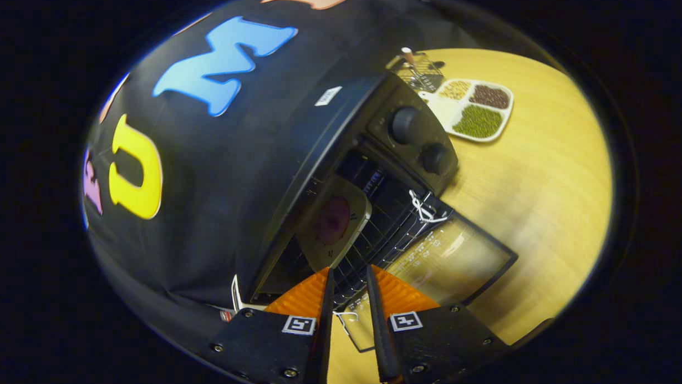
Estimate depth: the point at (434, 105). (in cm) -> 26.7
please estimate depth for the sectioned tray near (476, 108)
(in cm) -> 19.9
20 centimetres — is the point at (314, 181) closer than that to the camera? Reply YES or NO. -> YES
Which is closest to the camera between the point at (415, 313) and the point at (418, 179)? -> point at (415, 313)
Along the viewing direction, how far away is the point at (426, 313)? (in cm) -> 5.7
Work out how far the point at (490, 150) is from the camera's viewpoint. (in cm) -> 18.4
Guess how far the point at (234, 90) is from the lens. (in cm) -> 29.9
